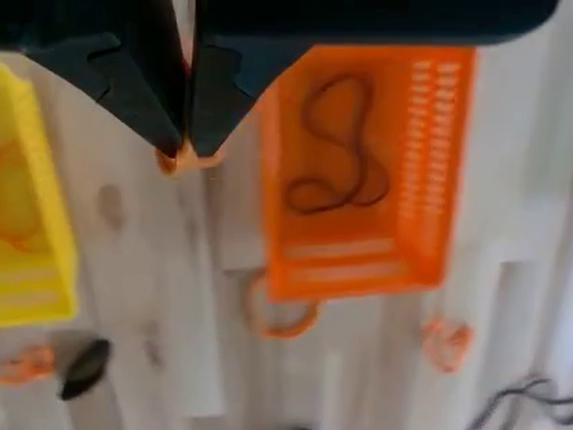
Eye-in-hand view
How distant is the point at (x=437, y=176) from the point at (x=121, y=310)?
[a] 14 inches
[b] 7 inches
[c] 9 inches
c
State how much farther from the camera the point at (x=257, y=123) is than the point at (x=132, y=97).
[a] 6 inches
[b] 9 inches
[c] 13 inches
b
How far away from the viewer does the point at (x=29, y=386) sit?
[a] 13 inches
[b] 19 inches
a
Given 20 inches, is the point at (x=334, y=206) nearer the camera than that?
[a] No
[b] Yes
b
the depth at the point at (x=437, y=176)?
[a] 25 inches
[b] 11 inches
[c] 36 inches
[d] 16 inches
b
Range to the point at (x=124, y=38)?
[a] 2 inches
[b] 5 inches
a
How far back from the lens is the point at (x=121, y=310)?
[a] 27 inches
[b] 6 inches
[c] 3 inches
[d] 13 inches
d
